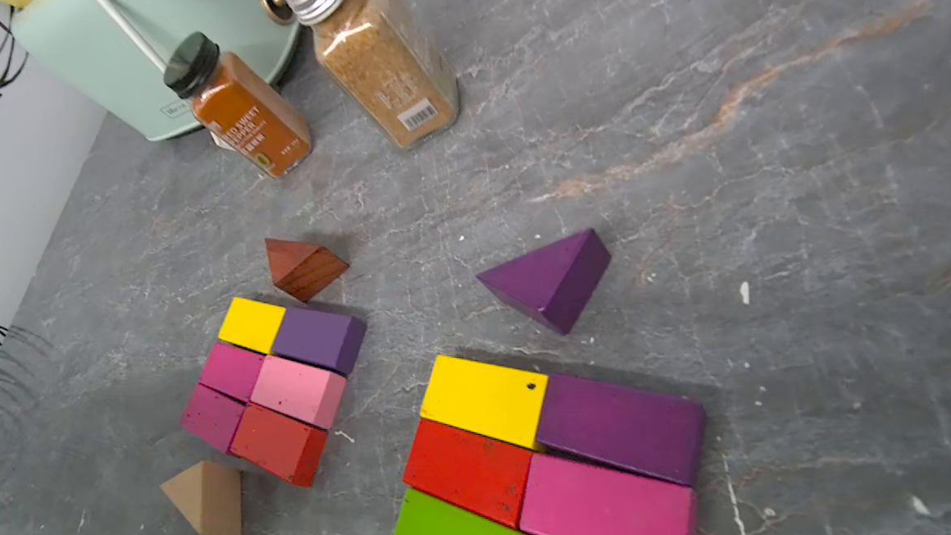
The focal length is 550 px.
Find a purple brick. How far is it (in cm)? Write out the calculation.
Pixel: (623, 427)
Opposite edges: (542, 410), (700, 445)
Size in pixels = √((700 - 542)² + (445 - 410)²) = 162 px
Physical size ≈ 6.0 cm
Distance from the camera = focal length · physical size / size in pixels = 550 · 6.0 / 162 = 20.4 cm
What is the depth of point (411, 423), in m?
0.286
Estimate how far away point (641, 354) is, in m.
0.235
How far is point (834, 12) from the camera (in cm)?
24.4
